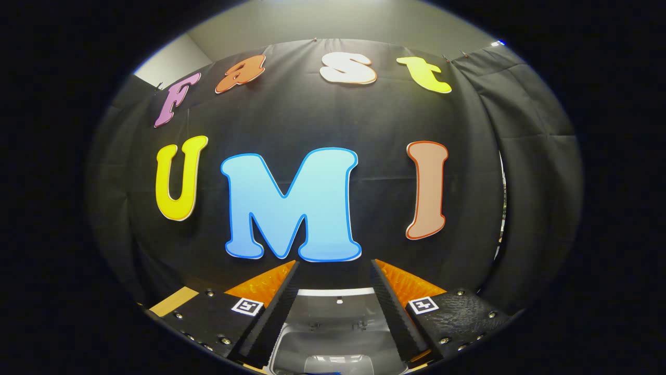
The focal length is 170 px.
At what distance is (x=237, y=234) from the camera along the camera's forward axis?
0.345 m

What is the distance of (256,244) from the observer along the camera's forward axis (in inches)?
13.52

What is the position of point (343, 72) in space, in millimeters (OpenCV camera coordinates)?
(31, -425, 388)

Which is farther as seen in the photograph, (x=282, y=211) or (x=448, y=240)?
(x=448, y=240)

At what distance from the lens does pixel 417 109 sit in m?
0.381

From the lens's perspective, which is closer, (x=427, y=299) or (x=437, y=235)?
(x=427, y=299)

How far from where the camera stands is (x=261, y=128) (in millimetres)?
363

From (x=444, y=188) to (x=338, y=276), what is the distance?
0.382 metres

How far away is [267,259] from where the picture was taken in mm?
353

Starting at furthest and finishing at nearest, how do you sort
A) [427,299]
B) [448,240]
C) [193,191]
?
[448,240] → [193,191] → [427,299]

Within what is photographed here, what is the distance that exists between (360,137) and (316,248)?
302 millimetres

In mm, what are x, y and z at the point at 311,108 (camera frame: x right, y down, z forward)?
(-55, -243, 371)

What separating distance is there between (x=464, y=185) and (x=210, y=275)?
861 millimetres

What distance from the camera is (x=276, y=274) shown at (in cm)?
11.2

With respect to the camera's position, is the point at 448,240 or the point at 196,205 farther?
the point at 448,240

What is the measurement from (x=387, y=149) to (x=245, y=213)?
374 mm

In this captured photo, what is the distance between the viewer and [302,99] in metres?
0.373

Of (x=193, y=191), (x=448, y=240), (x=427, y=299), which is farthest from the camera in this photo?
(x=448, y=240)

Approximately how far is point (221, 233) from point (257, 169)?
216mm

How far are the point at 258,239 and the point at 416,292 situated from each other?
0.355 metres

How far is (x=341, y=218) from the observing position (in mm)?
348

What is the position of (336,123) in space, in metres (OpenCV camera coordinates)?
(0.008, -0.186, 0.367)

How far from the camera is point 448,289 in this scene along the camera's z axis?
0.399 m
